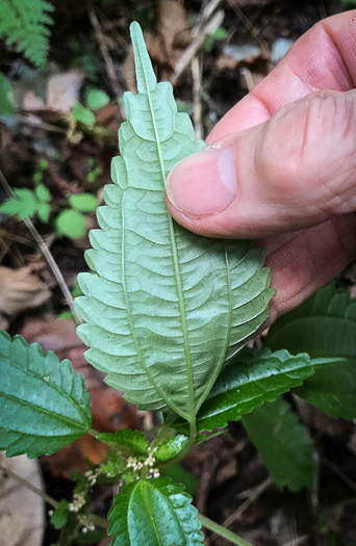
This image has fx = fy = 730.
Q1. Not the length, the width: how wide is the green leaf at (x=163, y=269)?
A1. Roughly 0.037 metres.

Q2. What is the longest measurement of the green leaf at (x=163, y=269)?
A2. Roughly 0.079 metres.

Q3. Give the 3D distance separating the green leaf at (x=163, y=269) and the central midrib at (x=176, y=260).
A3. Roughly 0.003 metres.

